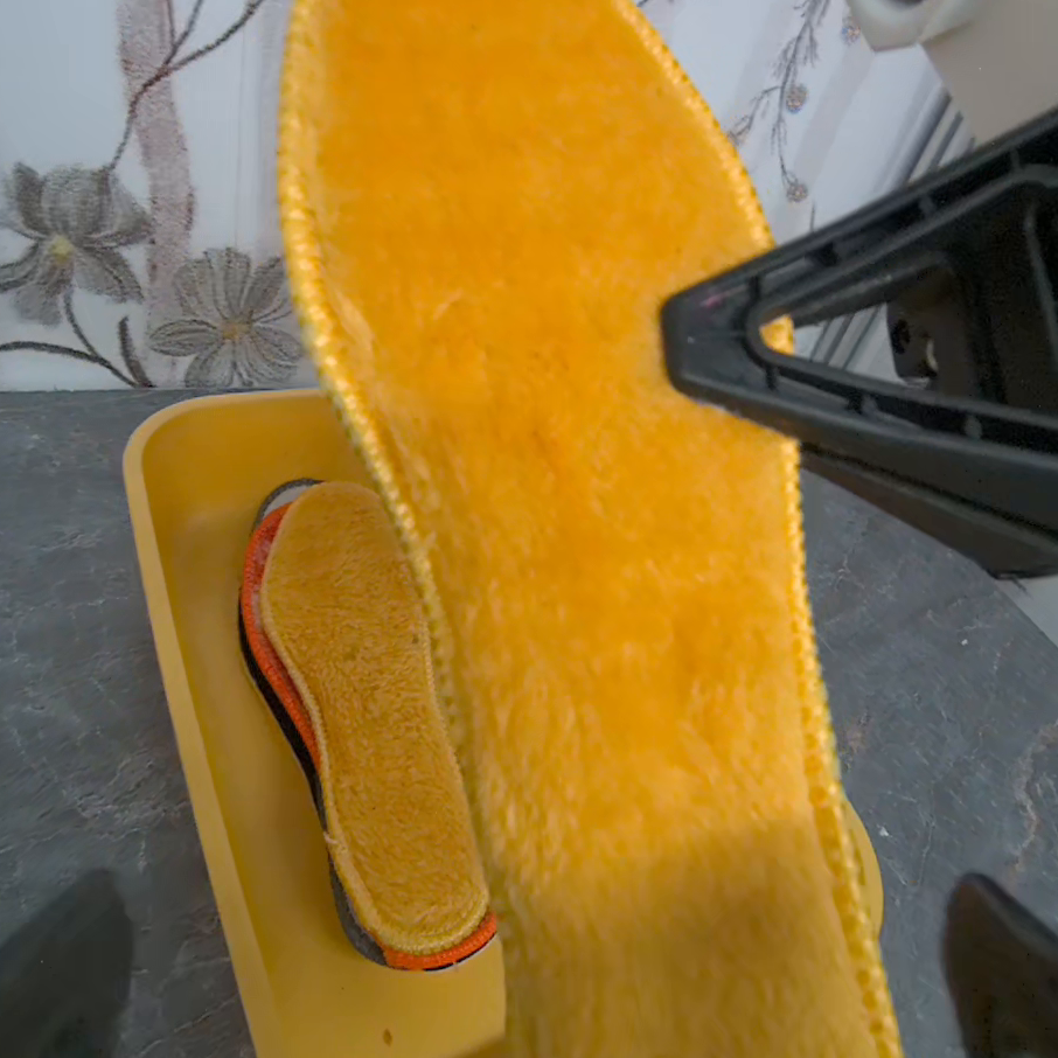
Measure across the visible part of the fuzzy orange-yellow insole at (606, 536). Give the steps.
Actual size ≈ 6.1 cm
Edge pixels: (414, 568), (798, 506)
Size in pixels = √((798 − 414)² + (568 − 506)²) = 389 px
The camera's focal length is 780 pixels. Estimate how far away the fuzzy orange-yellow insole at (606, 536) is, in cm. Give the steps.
Depth = focal length × actual size ÷ size in pixels = 780 × 6.1 ÷ 389 = 12.2 cm
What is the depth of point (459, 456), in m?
0.116
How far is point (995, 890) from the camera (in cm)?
8.7
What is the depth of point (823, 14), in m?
0.613
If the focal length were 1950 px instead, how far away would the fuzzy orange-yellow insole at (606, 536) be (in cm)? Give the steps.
Depth = focal length × actual size ÷ size in pixels = 1950 × 6.1 ÷ 389 = 30.6 cm
